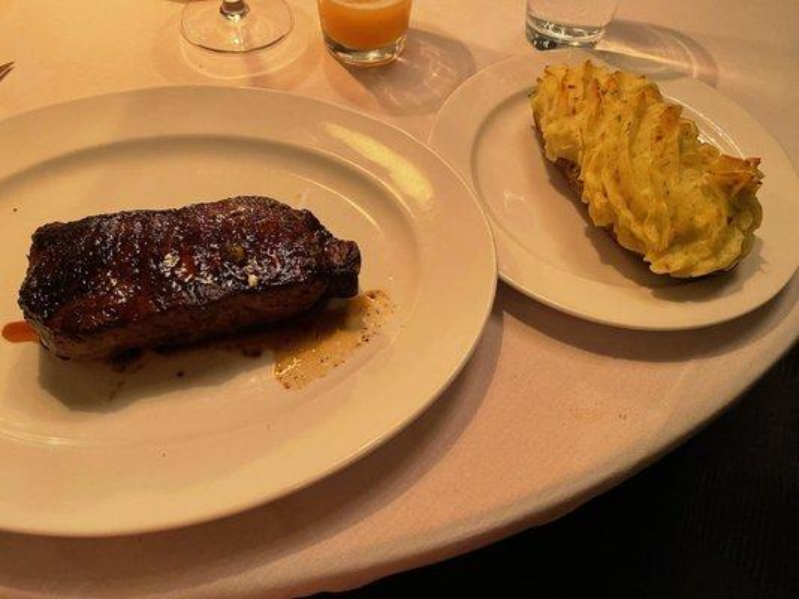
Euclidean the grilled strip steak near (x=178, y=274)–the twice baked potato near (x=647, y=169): 0.241 meters
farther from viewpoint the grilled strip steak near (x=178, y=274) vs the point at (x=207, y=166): the point at (x=207, y=166)
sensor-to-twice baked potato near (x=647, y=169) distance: 0.565 meters
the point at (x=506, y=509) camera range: 0.486 meters
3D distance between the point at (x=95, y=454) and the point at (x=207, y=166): 0.187 meters
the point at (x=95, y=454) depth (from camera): 0.479 meters
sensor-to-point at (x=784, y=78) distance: 0.694 meters
